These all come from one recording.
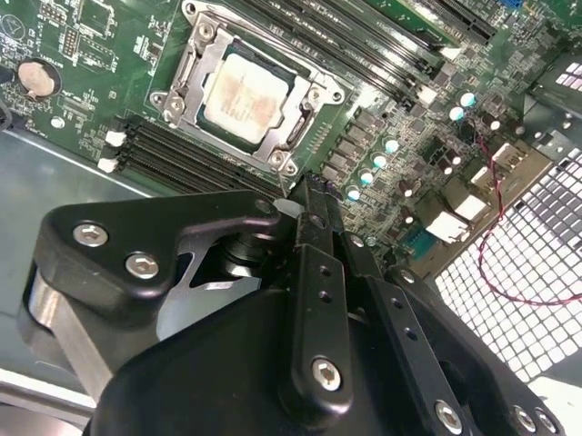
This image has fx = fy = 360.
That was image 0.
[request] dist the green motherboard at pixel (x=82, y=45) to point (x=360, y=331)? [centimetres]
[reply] approximately 22.0 cm
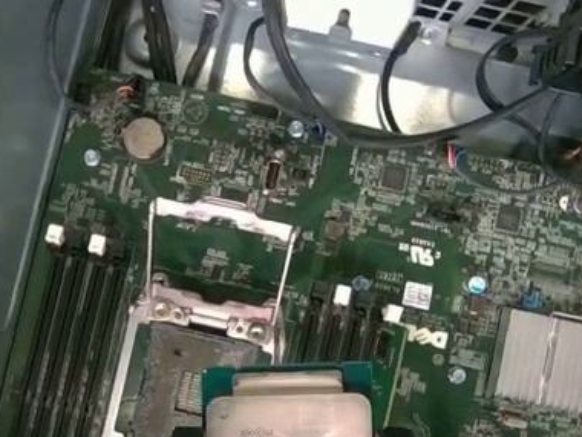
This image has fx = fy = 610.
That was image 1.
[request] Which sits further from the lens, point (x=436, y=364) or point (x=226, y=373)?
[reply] point (x=436, y=364)
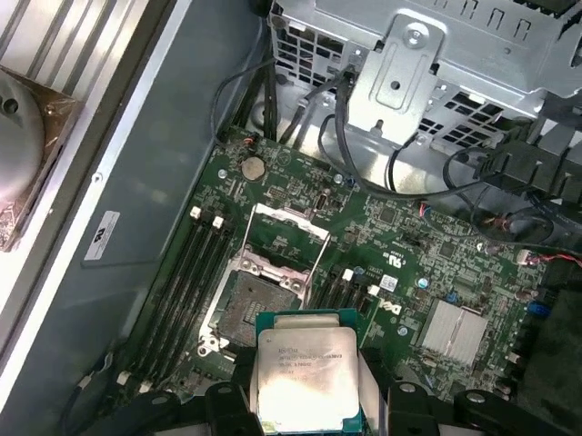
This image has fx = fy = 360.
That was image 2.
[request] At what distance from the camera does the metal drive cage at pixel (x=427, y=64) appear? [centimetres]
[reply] approximately 23.6 cm
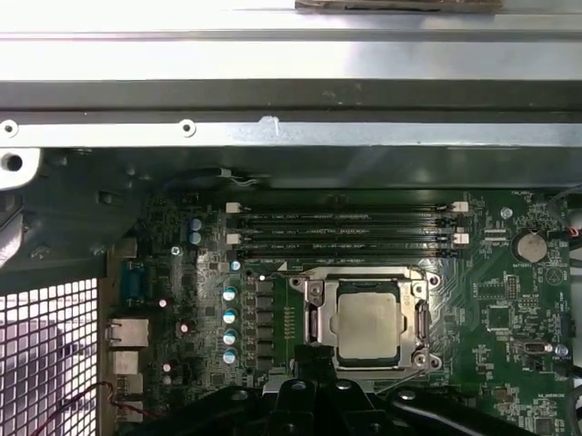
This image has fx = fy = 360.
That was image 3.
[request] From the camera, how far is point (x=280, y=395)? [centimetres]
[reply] approximately 10.6 cm
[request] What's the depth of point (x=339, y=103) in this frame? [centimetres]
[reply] approximately 9.9 cm
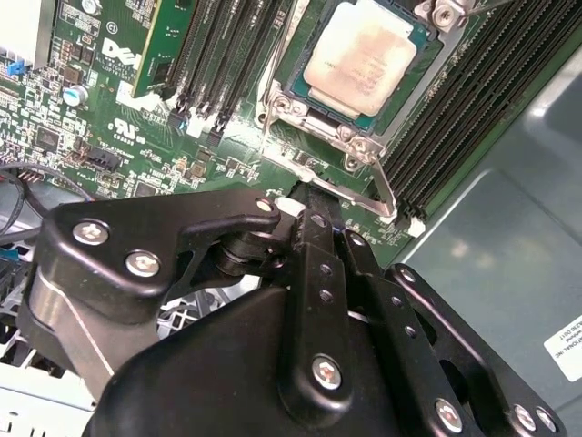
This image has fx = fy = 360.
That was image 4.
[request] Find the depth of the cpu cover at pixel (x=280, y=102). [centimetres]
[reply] approximately 18.0 cm
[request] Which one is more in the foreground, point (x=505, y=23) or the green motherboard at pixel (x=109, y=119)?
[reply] point (x=505, y=23)
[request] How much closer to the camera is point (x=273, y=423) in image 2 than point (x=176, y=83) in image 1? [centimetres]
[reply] 16.0 cm
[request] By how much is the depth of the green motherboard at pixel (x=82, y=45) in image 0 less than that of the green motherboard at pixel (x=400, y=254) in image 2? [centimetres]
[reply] 10.4 cm
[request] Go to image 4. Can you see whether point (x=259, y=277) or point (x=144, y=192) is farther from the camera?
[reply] point (x=144, y=192)
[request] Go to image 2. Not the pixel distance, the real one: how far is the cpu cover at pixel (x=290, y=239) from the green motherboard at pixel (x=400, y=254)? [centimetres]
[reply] approximately 9.6 cm
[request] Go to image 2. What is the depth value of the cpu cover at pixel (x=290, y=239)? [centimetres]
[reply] approximately 31.1 cm
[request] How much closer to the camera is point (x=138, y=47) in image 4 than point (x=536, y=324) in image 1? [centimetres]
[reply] 11.4 cm
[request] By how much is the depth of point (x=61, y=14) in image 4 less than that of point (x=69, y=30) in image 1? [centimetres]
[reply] 11.0 cm
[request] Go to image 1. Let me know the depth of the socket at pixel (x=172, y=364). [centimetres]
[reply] approximately 28.5 cm
